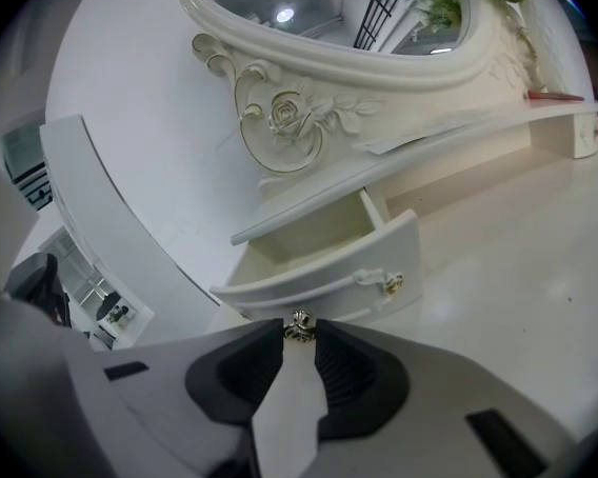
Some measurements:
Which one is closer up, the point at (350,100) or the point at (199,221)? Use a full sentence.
Comparing how far the point at (350,100) and the point at (199,221) are from the camera, the nearer is the point at (350,100).
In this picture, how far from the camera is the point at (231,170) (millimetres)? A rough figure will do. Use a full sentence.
Measured from the camera, the point at (231,170) is 346 millimetres away.
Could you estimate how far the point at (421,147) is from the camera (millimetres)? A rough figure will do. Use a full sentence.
From the lens, the point at (421,147) is about 97 millimetres away.
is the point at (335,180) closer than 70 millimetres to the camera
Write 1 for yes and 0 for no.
0
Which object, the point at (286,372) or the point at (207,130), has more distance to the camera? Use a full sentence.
Of the point at (286,372) and the point at (207,130), the one with the larger depth is the point at (207,130).
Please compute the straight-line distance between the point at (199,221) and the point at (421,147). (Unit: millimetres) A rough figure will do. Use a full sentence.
In the real scene, the point at (199,221) and the point at (421,147) are separated by 560 millimetres, point to point.
